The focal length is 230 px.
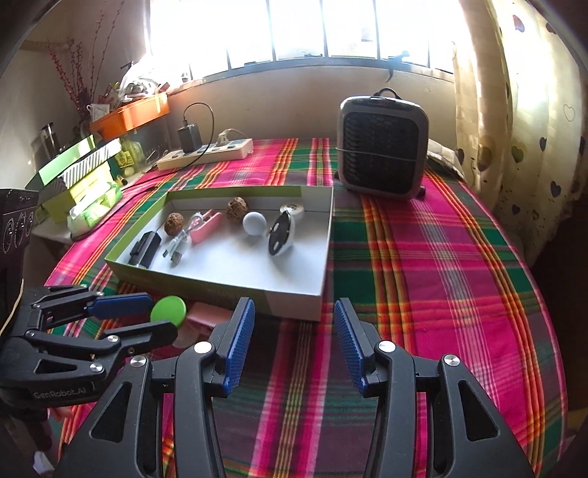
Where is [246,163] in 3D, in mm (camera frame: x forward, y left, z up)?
(427, 92, 167)

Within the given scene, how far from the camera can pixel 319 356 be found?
0.487ft

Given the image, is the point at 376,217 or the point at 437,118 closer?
the point at 376,217

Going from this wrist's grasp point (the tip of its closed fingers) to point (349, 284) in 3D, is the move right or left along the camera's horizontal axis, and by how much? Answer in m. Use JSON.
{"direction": "right", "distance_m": 0.049}

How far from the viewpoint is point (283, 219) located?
0.214m

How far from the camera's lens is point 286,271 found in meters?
0.209

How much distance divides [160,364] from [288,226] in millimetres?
161

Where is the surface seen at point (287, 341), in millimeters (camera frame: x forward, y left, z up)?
(160, 4, -70)

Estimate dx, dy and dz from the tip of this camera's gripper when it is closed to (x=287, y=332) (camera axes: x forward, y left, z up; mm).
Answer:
(36, 5, -29)

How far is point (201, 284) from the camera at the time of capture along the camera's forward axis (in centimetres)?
16.4

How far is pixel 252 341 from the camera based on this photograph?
16.2 cm

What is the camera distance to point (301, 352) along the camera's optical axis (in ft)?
0.500

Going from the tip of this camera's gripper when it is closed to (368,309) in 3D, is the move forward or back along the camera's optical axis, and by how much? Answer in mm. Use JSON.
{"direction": "forward", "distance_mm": 43}

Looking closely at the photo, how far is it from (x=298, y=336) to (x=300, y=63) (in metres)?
0.620

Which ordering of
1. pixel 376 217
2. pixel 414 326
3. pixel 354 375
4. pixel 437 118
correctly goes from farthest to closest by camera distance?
pixel 437 118
pixel 376 217
pixel 414 326
pixel 354 375

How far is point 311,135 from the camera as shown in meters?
0.579

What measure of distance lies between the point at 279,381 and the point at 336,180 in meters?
0.289

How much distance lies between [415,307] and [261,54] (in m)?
0.683

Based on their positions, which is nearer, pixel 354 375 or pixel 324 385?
pixel 354 375

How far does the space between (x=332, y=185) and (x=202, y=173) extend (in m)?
0.265

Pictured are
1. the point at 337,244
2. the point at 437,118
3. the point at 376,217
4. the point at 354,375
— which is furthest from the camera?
the point at 437,118

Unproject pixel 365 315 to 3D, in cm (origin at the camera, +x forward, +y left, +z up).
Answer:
(16.9, -5.8, -5.4)

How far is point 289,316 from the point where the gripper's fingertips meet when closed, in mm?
43

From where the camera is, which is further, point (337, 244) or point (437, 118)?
point (437, 118)

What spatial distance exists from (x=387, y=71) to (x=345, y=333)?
61.7 cm

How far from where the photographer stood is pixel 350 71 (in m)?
0.436

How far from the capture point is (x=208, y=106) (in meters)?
0.536
